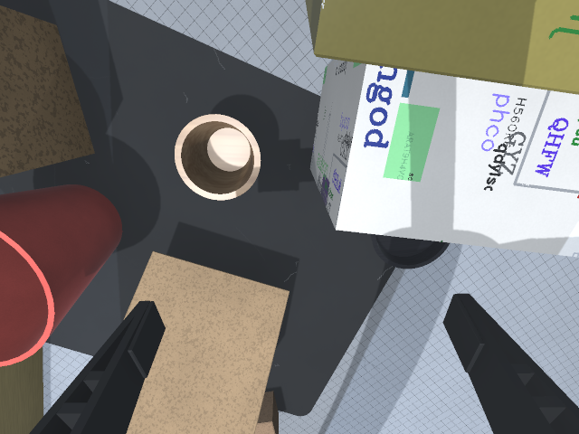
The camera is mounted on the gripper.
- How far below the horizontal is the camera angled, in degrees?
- 71 degrees
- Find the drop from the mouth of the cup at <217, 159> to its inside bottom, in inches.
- 1.6 in
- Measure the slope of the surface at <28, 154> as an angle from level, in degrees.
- 90 degrees
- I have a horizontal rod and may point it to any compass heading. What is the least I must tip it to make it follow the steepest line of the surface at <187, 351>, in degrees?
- 40 degrees
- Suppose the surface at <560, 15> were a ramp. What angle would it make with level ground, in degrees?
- 19 degrees
